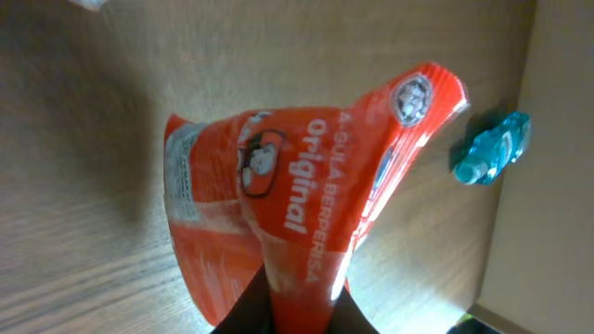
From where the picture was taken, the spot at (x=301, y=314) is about 68 mm away.
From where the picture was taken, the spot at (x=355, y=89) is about 266 mm away.
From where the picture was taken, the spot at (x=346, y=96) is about 262 mm away.
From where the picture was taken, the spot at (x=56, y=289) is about 163 mm away.
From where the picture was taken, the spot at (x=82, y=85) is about 150 mm away.
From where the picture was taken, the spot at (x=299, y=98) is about 232 mm away.
